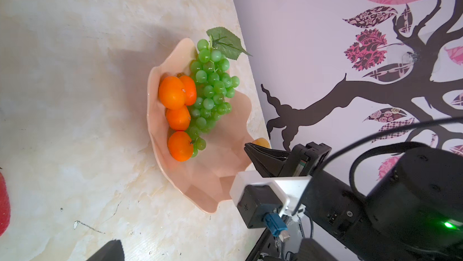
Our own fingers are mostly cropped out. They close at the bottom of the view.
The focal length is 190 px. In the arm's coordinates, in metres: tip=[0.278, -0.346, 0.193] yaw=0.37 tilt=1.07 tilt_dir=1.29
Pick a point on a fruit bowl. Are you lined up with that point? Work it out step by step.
Fruit bowl: pixel (202, 177)
Going straight down, the gripper lands at: (91, 228)
Error right in the picture ≈ 0.152 m
Error up in the picture ≈ 0.068 m
Picture right, in the arm's axes = (cos(yaw), sin(yaw)) = (cos(0.37), sin(0.37)) = (0.932, 0.362)
Picture up, in the arm's axes = (-sin(yaw), cos(yaw)) = (-0.362, 0.932)
Move = error right × picture right + error up × picture up = 0.152 × (0.932, 0.362) + 0.068 × (-0.362, 0.932) = (0.117, 0.118) m
Target = tip + move = (0.278, -0.346) + (0.117, 0.118) = (0.395, -0.228) m
Length of the move = √(0.117² + 0.118²) = 0.166 m
Lined up (within 0.02 m)? 0.166 ≥ 0.02, so no
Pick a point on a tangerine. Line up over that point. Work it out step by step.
Tangerine: pixel (172, 95)
Going straight down, the gripper lands at: (91, 228)
Error right in the picture ≈ 0.052 m
Error up in the picture ≈ 0.153 m
Picture right, in the arm's axes = (cos(yaw), sin(yaw)) = (cos(0.37), sin(0.37)) = (0.932, 0.362)
Picture up, in the arm's axes = (-sin(yaw), cos(yaw)) = (-0.362, 0.932)
Move = error right × picture right + error up × picture up = 0.052 × (0.932, 0.362) + 0.153 × (-0.362, 0.932) = (-0.007, 0.161) m
Target = tip + move = (0.278, -0.346) + (-0.007, 0.161) = (0.271, -0.185) m
Length of the move = √((-0.007)² + 0.161²) = 0.161 m
Lined up to begin with (within 0.02 m)? 0.161 ≥ 0.02, so no
